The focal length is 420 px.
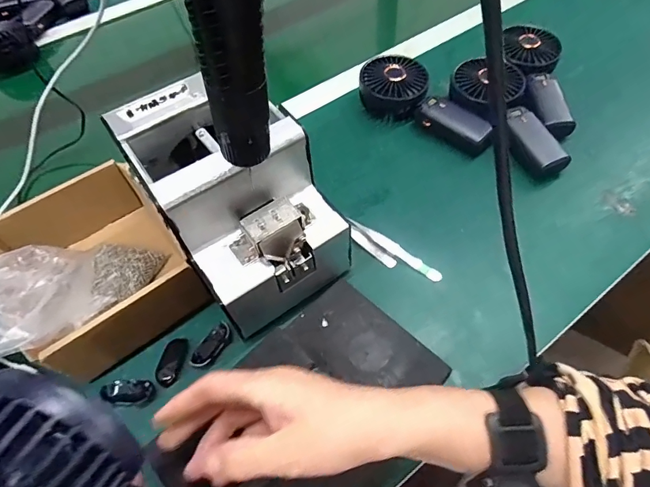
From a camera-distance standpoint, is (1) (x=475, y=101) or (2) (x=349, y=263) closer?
(2) (x=349, y=263)

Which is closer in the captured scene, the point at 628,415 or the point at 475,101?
the point at 628,415

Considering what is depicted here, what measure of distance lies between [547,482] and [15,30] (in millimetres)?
889

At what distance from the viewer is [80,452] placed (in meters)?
0.191

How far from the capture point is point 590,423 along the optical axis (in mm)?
253

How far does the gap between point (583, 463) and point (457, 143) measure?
35.8 centimetres

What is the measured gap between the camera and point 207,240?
359 millimetres

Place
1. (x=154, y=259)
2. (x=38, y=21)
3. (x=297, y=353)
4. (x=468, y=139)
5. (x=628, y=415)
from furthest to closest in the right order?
(x=38, y=21) → (x=468, y=139) → (x=154, y=259) → (x=297, y=353) → (x=628, y=415)

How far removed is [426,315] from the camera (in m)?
0.392

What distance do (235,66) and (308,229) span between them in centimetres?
16.4

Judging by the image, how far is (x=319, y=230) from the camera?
1.175 feet

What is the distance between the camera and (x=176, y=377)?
1.225 feet

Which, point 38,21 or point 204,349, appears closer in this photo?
point 204,349

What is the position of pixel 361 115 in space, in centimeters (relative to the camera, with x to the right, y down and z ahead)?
(4.7, -16.6, 54.0)

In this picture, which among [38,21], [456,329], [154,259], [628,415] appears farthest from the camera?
[38,21]

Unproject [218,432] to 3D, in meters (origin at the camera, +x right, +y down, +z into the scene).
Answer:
(-0.074, 0.131, 0.294)

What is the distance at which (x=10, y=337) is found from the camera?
10.96 inches

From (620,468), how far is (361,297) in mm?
226

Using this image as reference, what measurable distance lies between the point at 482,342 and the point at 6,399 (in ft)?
1.112

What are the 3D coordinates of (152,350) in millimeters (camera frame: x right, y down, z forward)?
(-160, 100, 397)

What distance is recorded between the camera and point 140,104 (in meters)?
0.358

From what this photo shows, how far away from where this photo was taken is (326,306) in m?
0.396

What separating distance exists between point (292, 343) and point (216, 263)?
0.092m
